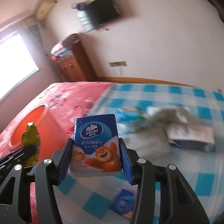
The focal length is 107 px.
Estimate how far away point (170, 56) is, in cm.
93.0
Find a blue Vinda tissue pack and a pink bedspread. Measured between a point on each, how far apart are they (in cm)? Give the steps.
Blue Vinda tissue pack: pixel (96, 144), depth ~ 10.7 cm
Pink bedspread: pixel (68, 103), depth ~ 83.9 cm
Difference across the image ~ 25.8 cm
Depth difference = 83.9 - 10.7 = 73.2 cm
Total distance = sqrt(difference across the image**2 + depth difference**2) = sqrt(25.8**2 + 73.2**2) = 77.6 cm
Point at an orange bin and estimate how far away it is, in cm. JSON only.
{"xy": [52, 132], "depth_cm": 31.9}
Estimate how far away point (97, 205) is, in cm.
17.3
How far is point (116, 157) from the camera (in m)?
0.096
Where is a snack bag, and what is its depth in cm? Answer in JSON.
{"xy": [31, 138], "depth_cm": 14.9}
